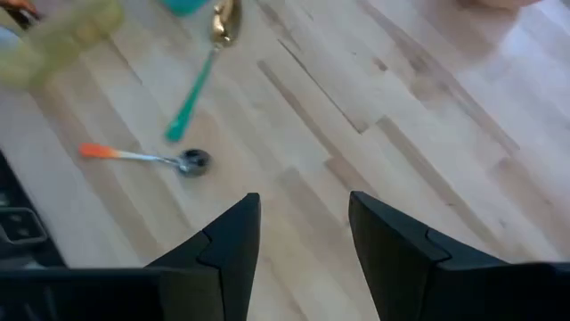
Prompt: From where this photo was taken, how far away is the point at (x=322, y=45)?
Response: 15.0 inches from the camera.

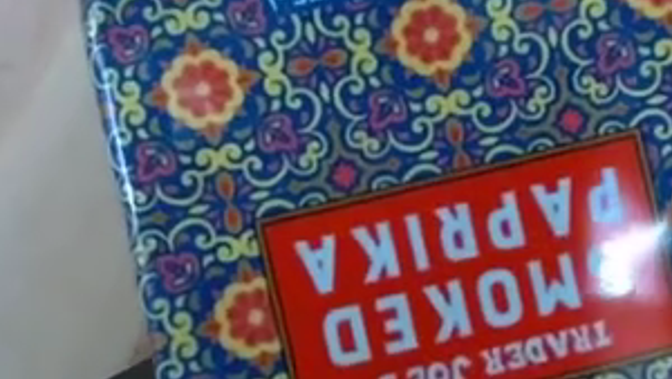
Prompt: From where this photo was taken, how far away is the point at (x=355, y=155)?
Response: 2.7 inches from the camera.

